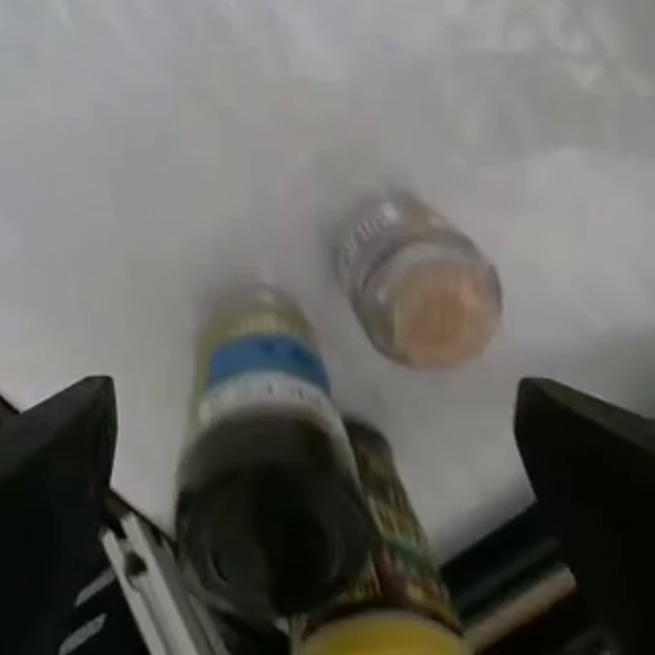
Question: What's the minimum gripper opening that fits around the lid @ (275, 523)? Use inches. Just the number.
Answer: 1.7

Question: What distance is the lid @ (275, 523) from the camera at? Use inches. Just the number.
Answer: 5.5

